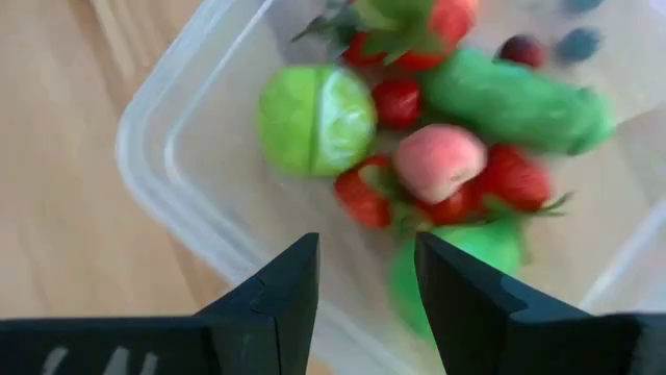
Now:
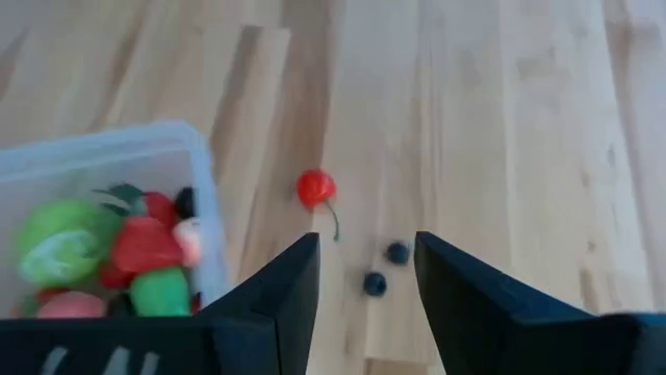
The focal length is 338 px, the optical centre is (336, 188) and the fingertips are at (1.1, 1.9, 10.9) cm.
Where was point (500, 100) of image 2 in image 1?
out of view
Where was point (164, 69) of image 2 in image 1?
out of view
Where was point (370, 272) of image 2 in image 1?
[571, 33]
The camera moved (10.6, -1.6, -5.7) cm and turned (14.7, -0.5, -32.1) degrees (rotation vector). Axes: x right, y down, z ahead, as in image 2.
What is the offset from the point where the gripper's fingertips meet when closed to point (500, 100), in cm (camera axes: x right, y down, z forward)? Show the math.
Match in image 1: out of view, so can't triangulate
Estimated depth ≈ 26.0 cm
Right of the camera = (x − centre x) × depth ÷ focal length = (500 − 336) × 26.0 ÷ 338 = 12.6 cm
Down from the camera = (y − centre y) × depth ÷ focal length = (100 − 188) × 26.0 ÷ 338 = -6.8 cm
Offset = (right, down, depth) − fingertips = (12.6, -6.8, 26.0) − (1.1, 1.9, 10.9) = (11.5, -8.7, 15.1) cm
Between the fingers? no
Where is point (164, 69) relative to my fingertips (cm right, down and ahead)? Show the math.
Match in image 1: out of view, so can't triangulate
Estimated depth ≈ 27.6 cm
Right of the camera ≈ -14.2 cm
Down from the camera ≈ -9.9 cm
Offset = (right, down, depth) − fingertips = (-14.2, -9.9, 27.6) − (1.1, 1.9, 10.9) = (-15.3, -11.8, 16.7) cm
Between the fingers? no
